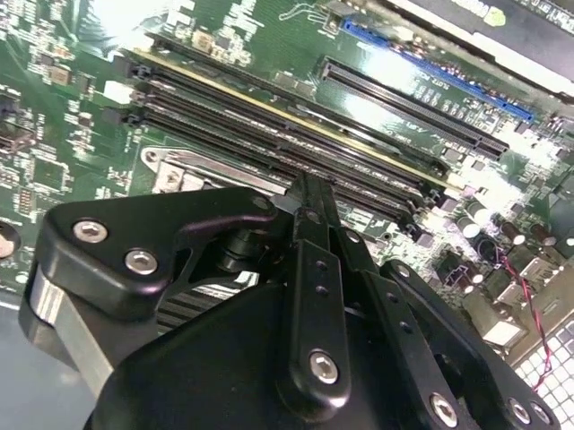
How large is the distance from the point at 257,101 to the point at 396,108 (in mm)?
59

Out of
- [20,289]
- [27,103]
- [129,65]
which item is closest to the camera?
[129,65]

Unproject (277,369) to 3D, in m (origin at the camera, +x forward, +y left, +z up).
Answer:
(0.065, 0.001, -0.029)

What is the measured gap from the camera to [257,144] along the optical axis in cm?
16.6

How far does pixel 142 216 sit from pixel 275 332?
4.0 cm

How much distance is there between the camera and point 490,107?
0.158m

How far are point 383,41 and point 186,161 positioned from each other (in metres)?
0.101

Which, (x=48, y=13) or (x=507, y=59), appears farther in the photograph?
(x=48, y=13)

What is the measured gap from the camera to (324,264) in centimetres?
9.4

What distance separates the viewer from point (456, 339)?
9.7cm

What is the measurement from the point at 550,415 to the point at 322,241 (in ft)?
0.225

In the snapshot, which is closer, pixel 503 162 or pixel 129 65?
pixel 129 65

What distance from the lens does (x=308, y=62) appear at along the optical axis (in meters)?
0.150

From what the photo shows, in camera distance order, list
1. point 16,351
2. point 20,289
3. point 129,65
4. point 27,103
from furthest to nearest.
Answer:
point 20,289 → point 16,351 → point 27,103 → point 129,65

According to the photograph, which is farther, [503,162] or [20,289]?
[20,289]

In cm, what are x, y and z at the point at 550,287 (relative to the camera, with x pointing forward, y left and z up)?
(18.3, -13.8, -3.9)

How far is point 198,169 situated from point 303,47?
0.073 meters

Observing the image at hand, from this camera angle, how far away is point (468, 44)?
0.086 meters

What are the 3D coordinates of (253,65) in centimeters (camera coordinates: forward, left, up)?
(15.1, 1.4, 6.3)

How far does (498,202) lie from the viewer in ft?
0.596

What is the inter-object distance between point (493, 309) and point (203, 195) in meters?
0.173

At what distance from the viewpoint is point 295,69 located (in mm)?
152

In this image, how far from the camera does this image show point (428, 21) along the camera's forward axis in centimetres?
8.1
